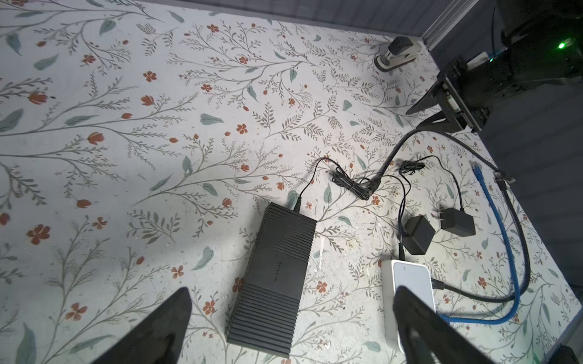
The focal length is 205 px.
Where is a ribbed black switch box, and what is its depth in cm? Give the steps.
Location: (274, 273)
Opposite edges: (245, 272), (303, 286)
Span in pixels = sqrt((303 - 245)**2 + (286 - 272)**2) = 60 px
Physical span ~ 6.8 cm
Depth = focal length * physical span / span in pixels = 205 * 6.8 / 60 = 23.2 cm
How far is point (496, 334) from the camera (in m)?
0.331
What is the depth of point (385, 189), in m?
0.362
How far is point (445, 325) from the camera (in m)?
0.067
